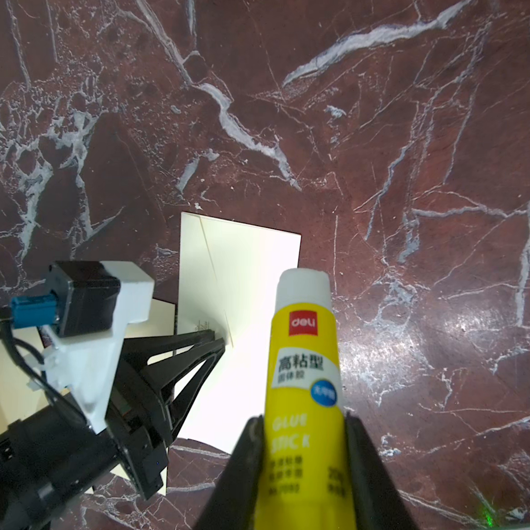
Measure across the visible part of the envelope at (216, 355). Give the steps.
Physical span ~ 22.1 cm
Edges: (200, 441), (242, 223)
Span in the image = sqrt((242 - 200)**2 + (441 - 223)**2) = 222 px
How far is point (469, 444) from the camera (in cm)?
25.2
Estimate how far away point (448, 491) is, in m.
0.26
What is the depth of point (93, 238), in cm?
30.5
